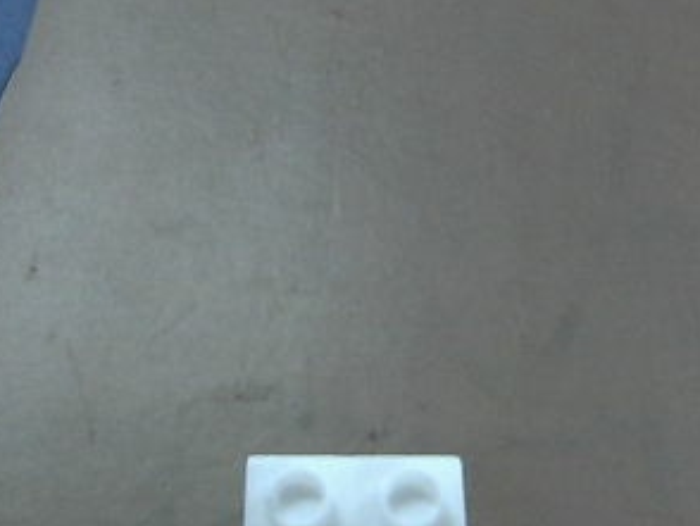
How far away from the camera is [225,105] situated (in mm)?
223

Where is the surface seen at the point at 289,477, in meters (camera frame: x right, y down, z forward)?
(-0.009, 0.030, 0.159)

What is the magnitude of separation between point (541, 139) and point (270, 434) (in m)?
0.08

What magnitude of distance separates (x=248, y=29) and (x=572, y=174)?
0.07 m

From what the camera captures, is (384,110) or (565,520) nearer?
(565,520)

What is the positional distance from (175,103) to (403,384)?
0.08 metres

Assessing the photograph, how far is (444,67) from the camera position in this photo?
0.23 m

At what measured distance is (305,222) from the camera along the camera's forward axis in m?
0.21

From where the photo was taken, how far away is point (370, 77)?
0.745 ft

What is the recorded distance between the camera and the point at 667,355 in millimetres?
195

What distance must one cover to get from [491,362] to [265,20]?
0.09 metres

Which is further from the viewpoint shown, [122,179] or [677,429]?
[122,179]

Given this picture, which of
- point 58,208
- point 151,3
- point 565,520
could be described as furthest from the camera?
point 151,3

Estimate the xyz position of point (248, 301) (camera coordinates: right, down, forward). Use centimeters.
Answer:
(-1.8, 0.7, 19.9)

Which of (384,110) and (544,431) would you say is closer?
(544,431)

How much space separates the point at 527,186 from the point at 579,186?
0.033 ft

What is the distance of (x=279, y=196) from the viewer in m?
0.21

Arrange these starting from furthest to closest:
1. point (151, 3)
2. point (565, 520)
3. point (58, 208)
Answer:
1. point (151, 3)
2. point (58, 208)
3. point (565, 520)

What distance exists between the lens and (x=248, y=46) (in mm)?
231

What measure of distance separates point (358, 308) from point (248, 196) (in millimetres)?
32

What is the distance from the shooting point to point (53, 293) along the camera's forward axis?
7.87 inches

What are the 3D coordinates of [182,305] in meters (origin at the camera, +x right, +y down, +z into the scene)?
(-0.030, 0.008, 0.199)

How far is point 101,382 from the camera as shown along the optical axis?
191mm
